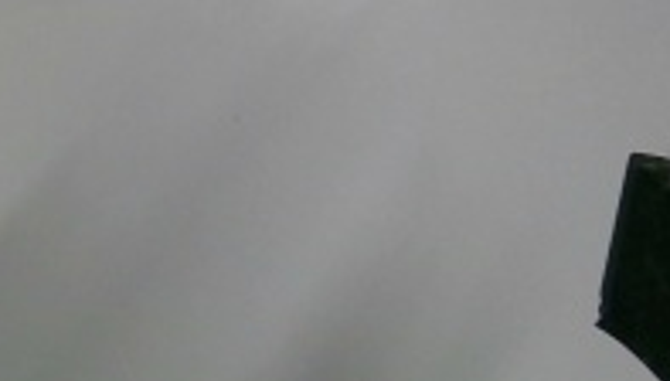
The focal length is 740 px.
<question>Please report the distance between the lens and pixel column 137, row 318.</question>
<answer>around 18.2 centimeters</answer>
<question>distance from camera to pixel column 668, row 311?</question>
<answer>around 9.4 centimeters</answer>
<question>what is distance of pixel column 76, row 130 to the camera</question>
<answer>around 20.1 centimeters</answer>
